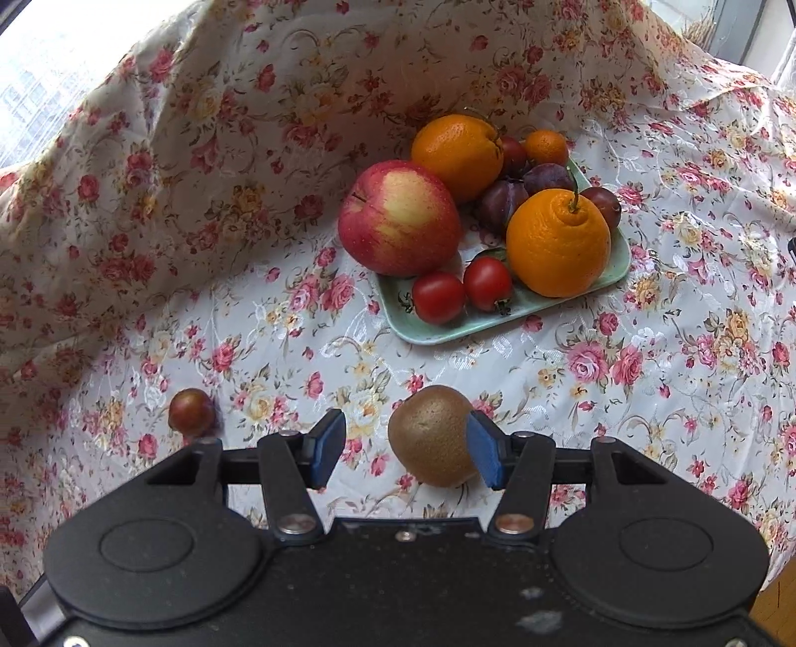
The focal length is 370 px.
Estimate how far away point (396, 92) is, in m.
0.22
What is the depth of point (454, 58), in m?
0.21
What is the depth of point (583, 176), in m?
0.25
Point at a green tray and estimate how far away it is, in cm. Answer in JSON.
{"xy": [477, 323], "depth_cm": 23.1}
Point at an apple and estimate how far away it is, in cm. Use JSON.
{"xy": [398, 218], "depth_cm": 19.2}
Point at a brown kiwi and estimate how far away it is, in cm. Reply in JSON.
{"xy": [431, 436], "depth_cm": 17.7}
